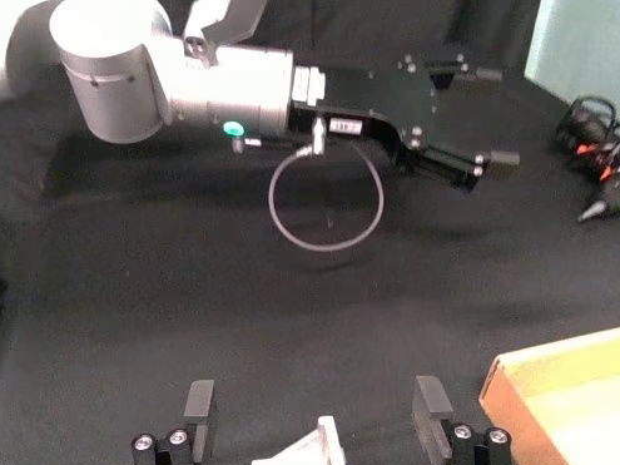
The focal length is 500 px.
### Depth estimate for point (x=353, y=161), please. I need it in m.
0.480 m

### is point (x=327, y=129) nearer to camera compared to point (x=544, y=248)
yes

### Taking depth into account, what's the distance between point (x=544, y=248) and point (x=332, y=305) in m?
0.181 m

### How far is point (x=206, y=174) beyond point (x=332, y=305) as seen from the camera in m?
0.115 m

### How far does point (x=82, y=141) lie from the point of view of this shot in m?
0.489 m

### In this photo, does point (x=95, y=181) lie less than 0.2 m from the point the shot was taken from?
no

